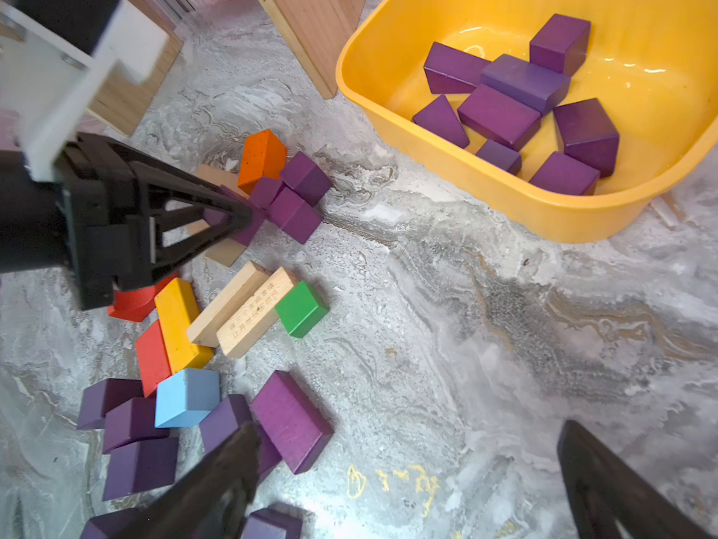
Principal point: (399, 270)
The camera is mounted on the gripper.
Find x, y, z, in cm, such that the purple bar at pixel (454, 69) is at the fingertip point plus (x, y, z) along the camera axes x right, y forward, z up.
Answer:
(4.2, 16.2, 20.4)
